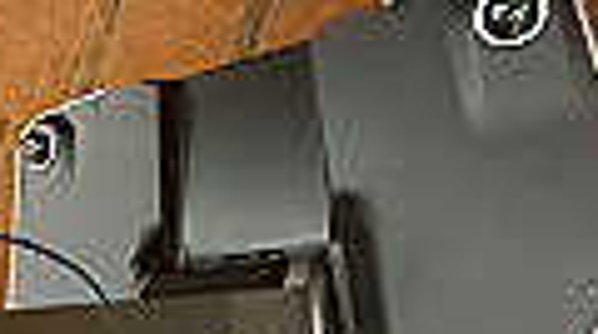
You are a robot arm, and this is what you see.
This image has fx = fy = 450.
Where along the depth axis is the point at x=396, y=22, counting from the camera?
44.1cm
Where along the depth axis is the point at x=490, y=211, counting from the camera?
38.4cm
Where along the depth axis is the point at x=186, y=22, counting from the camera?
83.0cm
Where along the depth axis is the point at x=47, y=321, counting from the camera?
14.5cm
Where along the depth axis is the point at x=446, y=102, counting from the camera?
41.3cm
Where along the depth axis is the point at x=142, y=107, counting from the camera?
51.5cm
